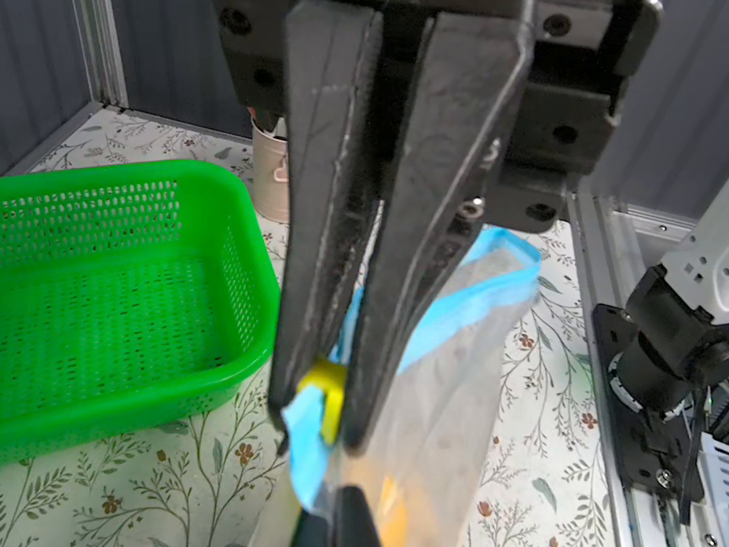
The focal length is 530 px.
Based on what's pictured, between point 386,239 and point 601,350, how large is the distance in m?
0.557

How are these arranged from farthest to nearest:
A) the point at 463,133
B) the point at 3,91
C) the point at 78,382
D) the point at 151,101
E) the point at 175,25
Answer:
the point at 151,101 → the point at 175,25 → the point at 3,91 → the point at 78,382 → the point at 463,133

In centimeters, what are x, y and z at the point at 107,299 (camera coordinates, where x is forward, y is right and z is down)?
(53.5, -26.4, 2.4)

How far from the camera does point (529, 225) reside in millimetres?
143

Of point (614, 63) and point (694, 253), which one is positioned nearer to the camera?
point (614, 63)

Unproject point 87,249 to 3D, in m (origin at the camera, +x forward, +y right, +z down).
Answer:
(0.554, -0.297, -0.025)

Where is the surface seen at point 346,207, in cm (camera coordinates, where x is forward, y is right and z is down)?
(10.5, -0.4, -1.3)

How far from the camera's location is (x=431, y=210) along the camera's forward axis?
95mm

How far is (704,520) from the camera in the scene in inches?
19.17

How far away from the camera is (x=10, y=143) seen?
65.3 centimetres

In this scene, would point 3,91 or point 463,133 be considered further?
point 3,91

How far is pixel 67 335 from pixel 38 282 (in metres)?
0.076

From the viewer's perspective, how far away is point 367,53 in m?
0.101

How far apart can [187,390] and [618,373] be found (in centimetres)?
41.4

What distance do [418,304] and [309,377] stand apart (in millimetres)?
25

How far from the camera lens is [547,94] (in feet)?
0.378

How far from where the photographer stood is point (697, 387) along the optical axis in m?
0.493

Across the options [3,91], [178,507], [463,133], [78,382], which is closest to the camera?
[463,133]

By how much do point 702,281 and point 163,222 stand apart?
509 mm

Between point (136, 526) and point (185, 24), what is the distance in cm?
59.8

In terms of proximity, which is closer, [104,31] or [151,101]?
[104,31]

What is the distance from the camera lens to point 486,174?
0.108 m

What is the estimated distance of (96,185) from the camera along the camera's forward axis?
0.517 metres
